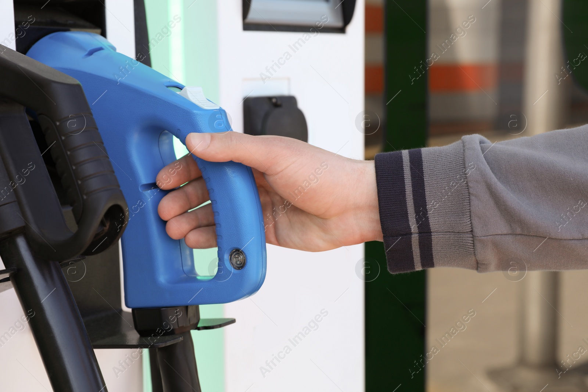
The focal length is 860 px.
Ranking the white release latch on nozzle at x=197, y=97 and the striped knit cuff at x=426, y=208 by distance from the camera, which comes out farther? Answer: The striped knit cuff
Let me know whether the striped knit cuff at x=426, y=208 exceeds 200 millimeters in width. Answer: No
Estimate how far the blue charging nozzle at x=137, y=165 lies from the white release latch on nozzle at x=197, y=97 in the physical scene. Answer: Roughly 6.7 centimeters
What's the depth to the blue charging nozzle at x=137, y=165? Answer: Roughly 62.3 centimeters
